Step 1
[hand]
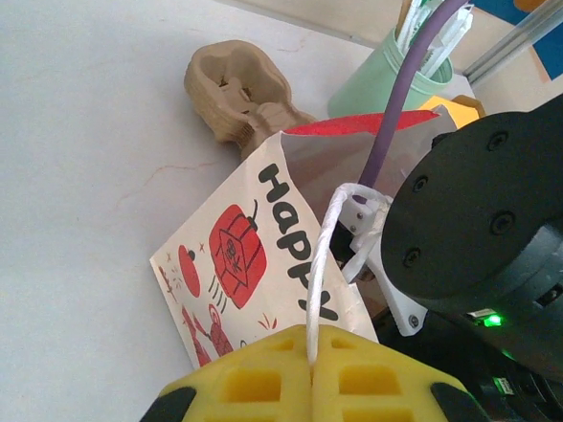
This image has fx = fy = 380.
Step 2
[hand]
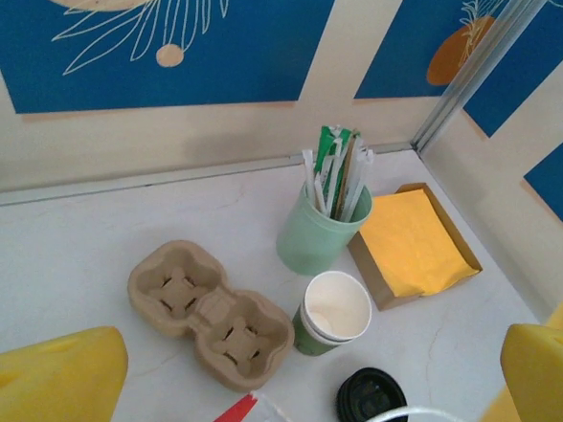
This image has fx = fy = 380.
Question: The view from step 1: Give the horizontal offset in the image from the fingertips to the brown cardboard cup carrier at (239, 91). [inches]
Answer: Left: 3.4 inches.

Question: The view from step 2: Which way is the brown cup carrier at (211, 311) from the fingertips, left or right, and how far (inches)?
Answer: Left: 4.7 inches.

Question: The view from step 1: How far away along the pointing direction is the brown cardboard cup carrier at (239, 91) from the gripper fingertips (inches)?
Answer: 16.0 inches.

